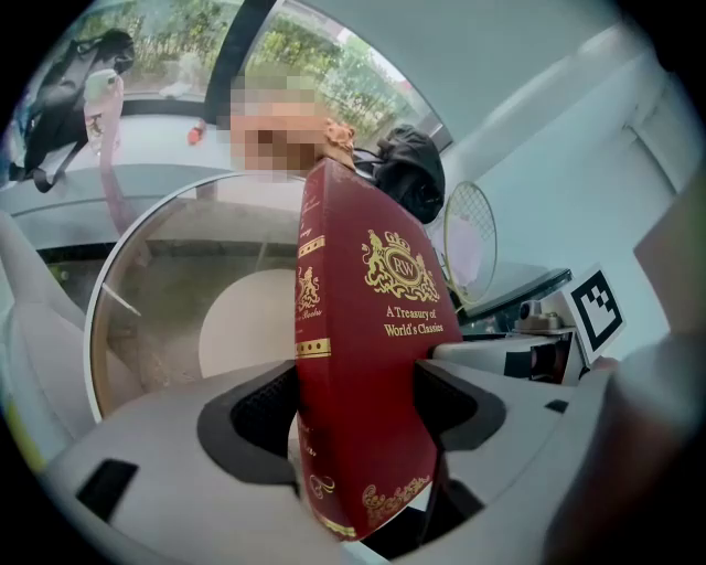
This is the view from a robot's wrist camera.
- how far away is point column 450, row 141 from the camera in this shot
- 613 mm.
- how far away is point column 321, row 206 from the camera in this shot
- 96 mm.
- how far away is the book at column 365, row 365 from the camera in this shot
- 74 mm.
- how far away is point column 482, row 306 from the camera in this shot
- 1296 mm.
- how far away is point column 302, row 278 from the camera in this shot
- 84 mm.
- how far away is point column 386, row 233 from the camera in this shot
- 119 mm.
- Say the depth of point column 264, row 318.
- 356 mm.
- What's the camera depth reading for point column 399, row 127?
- 506 mm.
